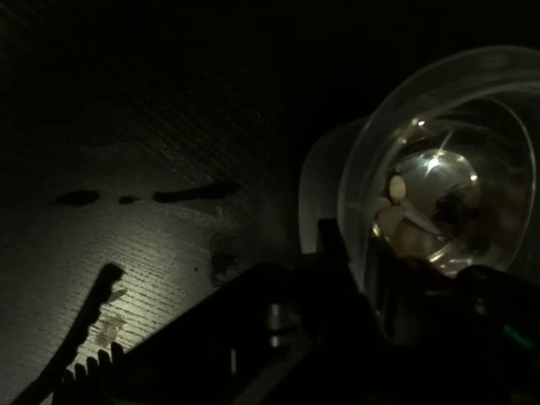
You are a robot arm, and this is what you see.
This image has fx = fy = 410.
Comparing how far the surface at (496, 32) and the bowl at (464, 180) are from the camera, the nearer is the bowl at (464, 180).
